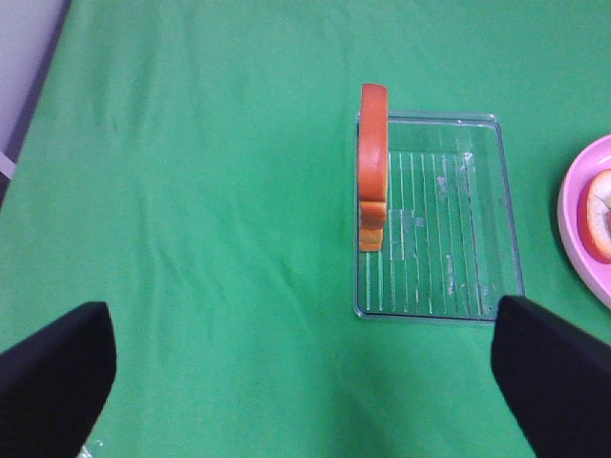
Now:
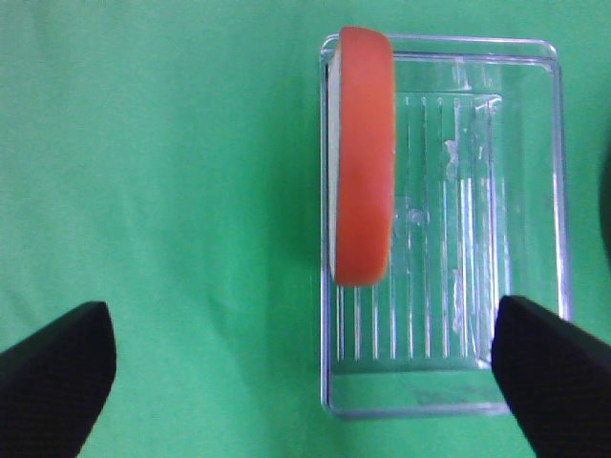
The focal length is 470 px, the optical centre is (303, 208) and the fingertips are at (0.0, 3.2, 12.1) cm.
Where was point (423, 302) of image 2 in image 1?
[427, 275]
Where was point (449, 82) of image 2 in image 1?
[437, 142]
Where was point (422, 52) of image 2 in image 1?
[417, 118]
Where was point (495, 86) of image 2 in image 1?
[466, 145]
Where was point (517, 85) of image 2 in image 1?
[478, 142]
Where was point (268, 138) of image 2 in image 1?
[323, 175]
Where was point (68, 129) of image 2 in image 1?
[205, 163]
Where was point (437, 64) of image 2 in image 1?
[427, 126]
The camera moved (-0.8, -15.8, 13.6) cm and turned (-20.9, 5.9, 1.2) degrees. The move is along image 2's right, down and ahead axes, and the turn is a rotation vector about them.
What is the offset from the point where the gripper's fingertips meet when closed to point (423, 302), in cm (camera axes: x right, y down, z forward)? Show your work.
Same point in image 1: (427, 275)
Lens distortion: small
Without the rotation = (427, 275) rotated by (20.9, -5.9, -1.2) degrees = (377, 99)
Parallax in y = 99 − 302 = -203 px
Pixels from centre = 99 − 208 = -109 px
Depth = (focal length × move down − pixels from centre × move ahead) / parallax = (470 × (-15.8) − (-109) × 13.6) / (-203) = (-7426 − (-1482.4)) / (-203) = -5943.6 / (-203) = 29.3 cm
Right of the camera = (x − centre x) × depth / focal length = (423 − 303) × 29.3 / 470 = 7.5 cm
Down from the camera = (y − centre y) × depth / focal length = (302 − 208) × 29.3 / 470 = 5.9 cm
Offset = (right, down, depth) − fingertips = (7.5, 5.9, 29.3) − (0.0, 3.2, 12.1) = (7.5, 2.7, 17.2) cm
Would the fingertips close on that exact spot? no
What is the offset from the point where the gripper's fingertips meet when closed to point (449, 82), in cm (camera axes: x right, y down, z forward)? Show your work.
Same point in image 1: (437, 142)
Lens distortion: small
Without the rotation = (437, 142) rotated by (20.9, -5.9, -1.2) degrees = (396, -50)
Parallax in y = -50 − 82 = -132 px
Pixels from centre = -50 − 208 = -258 px
Depth = (focal length × move down − pixels from centre × move ahead) / parallax = (470 × (-15.8) − (-258) × 13.6) / (-132) = (-7426 − (-3508.8)) / (-132) = -3917.2 / (-132) = 29.7 cm
Right of the camera = (x − centre x) × depth / focal length = (449 − 303) × 29.7 / 470 = 9.2 cm
Down from the camera = (y − centre y) × depth / focal length = (82 − 208) × 29.7 / 470 = -8.0 cm
Offset = (right, down, depth) − fingertips = (9.2, -8.0, 29.7) − (0.0, 3.2, 12.1) = (9.2, -11.2, 17.6) cm
Would the fingertips close on that exact spot? no
